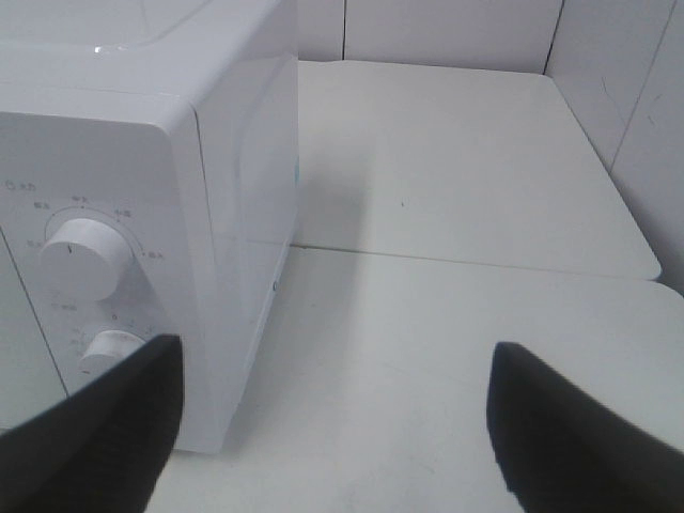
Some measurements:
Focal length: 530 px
depth to the spot at x=459, y=273	20.6 in
the spot at x=66, y=383 distance from lens	12.7 in
the spot at x=257, y=193 depth value	14.9 in
straight-line distance the spot at x=105, y=297 to the spot at x=595, y=28	31.0 in
